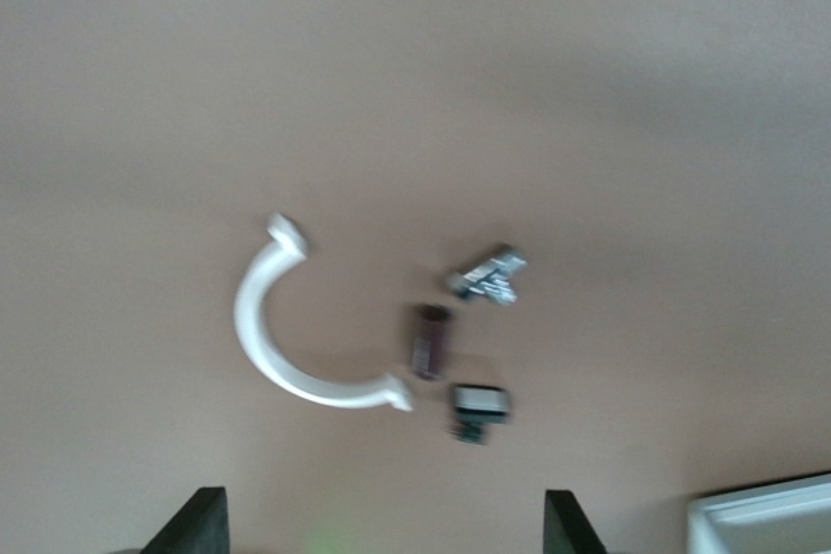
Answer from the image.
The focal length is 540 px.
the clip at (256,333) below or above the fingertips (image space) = above
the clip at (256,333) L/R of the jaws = left
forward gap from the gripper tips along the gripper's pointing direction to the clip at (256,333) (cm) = 29.3
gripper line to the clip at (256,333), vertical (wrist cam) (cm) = up by 2.2
